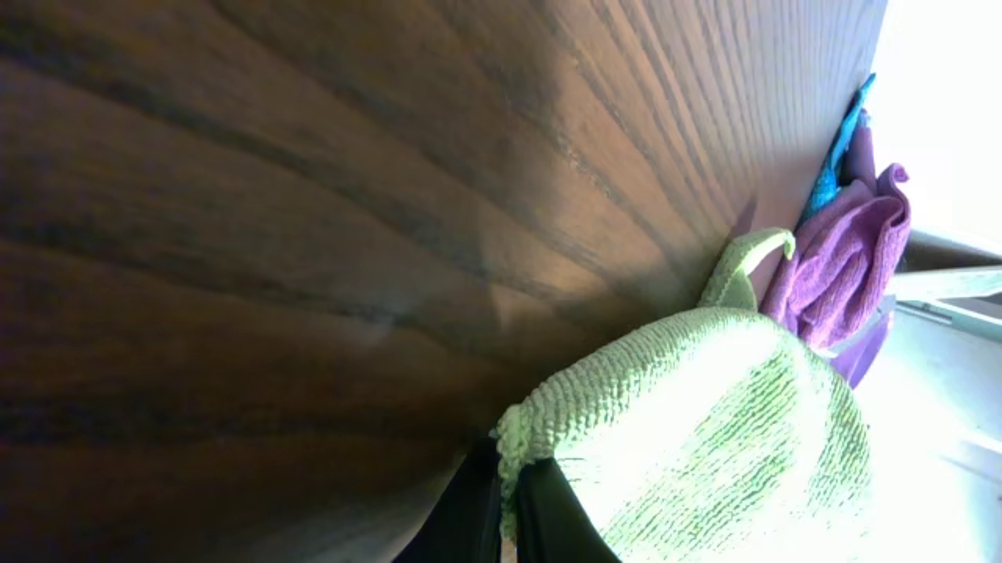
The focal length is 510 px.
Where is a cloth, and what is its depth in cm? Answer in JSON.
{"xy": [830, 282], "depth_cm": 49.1}
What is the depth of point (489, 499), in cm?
7.0
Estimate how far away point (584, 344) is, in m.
0.127
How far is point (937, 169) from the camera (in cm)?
83.2
